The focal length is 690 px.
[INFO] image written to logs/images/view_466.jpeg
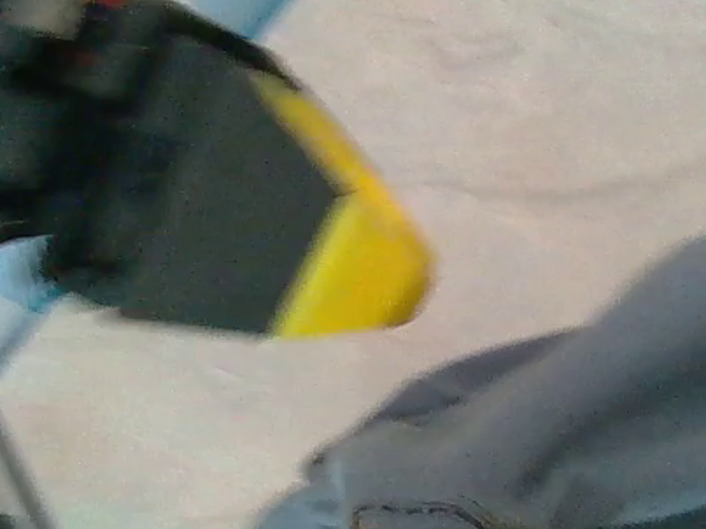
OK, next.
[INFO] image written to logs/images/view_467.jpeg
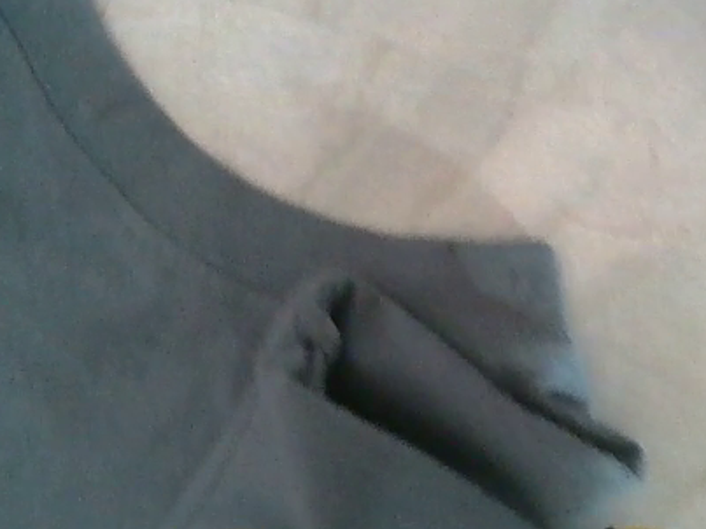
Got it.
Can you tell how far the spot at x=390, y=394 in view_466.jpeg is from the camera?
38.6 cm from the camera.

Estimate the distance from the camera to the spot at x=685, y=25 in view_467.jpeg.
Somewhere near 15.2 cm.

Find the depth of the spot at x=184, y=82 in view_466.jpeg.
The spot at x=184, y=82 in view_466.jpeg sits about 14.0 cm away.

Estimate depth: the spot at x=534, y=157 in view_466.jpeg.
Around 41.6 cm.

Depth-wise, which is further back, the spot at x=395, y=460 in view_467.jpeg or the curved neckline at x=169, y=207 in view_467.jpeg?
the curved neckline at x=169, y=207 in view_467.jpeg

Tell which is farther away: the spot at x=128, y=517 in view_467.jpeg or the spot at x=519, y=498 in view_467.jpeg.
The spot at x=128, y=517 in view_467.jpeg is the farther one.

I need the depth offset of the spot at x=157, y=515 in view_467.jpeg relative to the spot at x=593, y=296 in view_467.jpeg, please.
Just about 4.0 cm.

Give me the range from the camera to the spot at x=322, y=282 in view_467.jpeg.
Looks like 17.2 cm.

